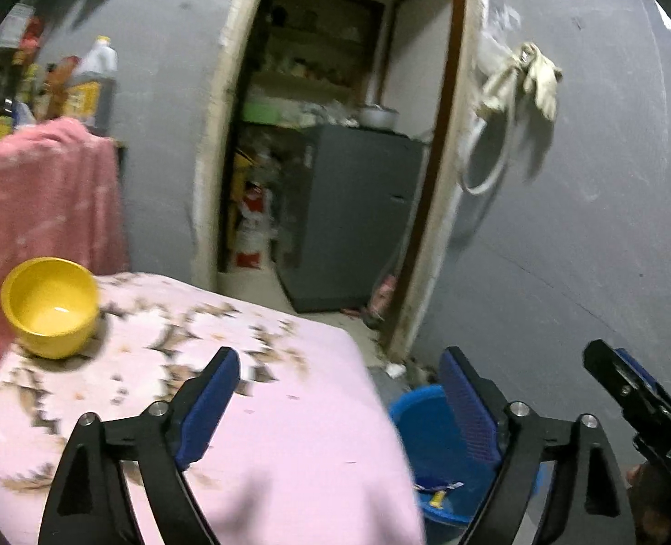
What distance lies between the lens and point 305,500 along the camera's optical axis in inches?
6.78

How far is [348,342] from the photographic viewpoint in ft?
1.352

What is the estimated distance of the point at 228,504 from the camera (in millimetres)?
151

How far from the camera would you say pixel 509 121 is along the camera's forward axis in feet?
1.976

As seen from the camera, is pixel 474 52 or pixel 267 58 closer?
pixel 474 52

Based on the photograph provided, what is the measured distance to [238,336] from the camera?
31.7 centimetres

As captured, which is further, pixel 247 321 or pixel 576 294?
pixel 576 294

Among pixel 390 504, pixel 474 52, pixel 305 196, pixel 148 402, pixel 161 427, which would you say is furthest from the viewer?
pixel 305 196

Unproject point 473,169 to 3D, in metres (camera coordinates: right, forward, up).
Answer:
(0.442, 0.784, 0.333)

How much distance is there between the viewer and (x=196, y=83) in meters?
0.498

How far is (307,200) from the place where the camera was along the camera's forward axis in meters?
1.094

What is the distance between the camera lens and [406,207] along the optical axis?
48.43 inches

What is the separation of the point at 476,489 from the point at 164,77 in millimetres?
1140

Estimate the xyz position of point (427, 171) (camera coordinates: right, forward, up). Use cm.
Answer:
(32.0, 90.2, 35.2)

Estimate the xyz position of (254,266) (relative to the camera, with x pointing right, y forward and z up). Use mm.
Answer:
(-488, 1645, 39)

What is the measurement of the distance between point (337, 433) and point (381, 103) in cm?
189.2

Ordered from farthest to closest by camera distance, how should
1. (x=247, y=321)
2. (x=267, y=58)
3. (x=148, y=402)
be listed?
1. (x=267, y=58)
2. (x=247, y=321)
3. (x=148, y=402)

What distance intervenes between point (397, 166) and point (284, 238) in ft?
2.213

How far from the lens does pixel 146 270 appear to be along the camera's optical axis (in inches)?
25.37

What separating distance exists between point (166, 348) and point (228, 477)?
0.165 meters

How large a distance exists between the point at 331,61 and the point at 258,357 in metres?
2.036

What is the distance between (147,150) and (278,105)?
1.432 meters

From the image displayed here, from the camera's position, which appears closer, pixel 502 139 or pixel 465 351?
pixel 502 139
